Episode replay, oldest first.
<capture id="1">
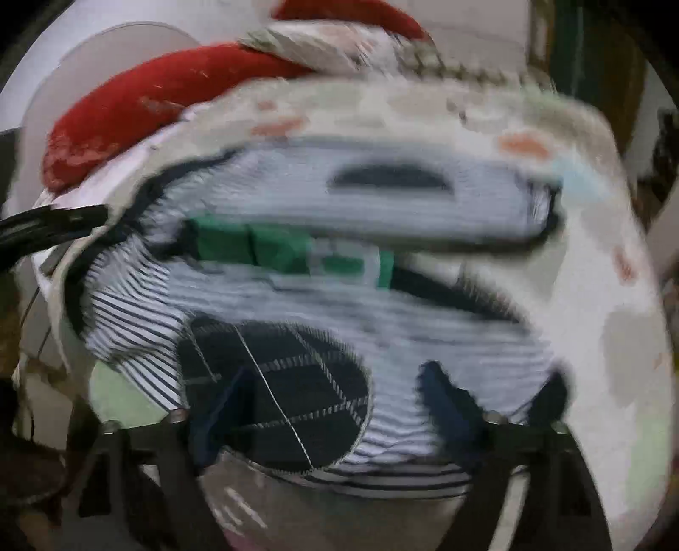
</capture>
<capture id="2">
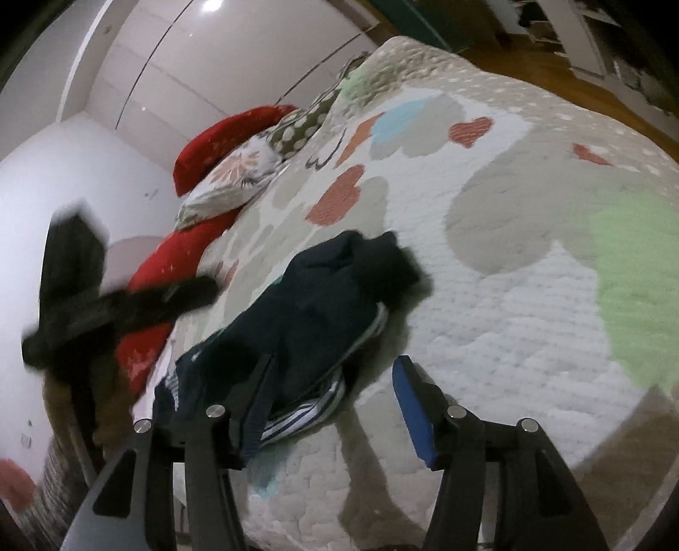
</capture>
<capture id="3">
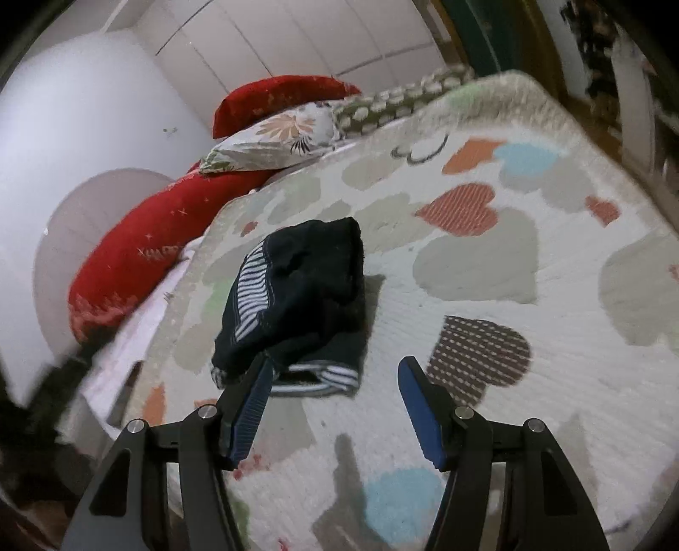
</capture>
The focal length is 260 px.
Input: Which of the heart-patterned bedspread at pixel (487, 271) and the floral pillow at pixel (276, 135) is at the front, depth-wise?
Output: the heart-patterned bedspread
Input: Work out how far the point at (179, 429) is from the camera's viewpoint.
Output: 6.2cm
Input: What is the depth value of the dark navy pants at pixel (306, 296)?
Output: 18.8cm
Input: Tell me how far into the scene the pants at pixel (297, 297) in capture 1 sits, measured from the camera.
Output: 16.0cm
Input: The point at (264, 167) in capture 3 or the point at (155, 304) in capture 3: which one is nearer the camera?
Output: the point at (155, 304) in capture 3
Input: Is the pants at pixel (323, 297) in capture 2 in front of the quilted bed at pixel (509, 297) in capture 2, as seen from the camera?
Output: no
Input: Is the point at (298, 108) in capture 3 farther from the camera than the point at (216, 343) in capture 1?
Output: yes
